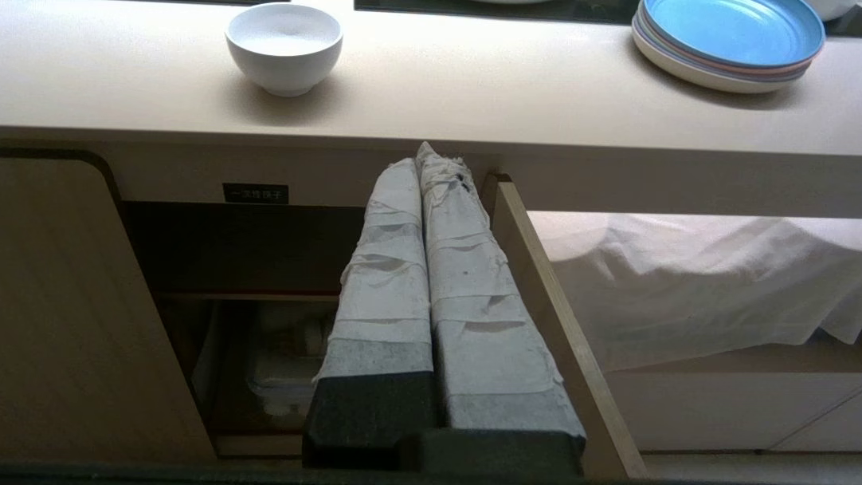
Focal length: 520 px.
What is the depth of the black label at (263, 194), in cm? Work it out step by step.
Physical size ≈ 7.0 cm
Endpoints: (223, 193), (288, 195)
Apparent size = √((288 - 223)² + (195 - 193)²) = 65 px
Distance from the camera = focal length · physical size / apparent size = 520 · 7.0 / 65 = 56.0 cm
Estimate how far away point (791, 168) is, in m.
0.54
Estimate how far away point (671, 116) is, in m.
0.56
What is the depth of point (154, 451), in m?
1.02
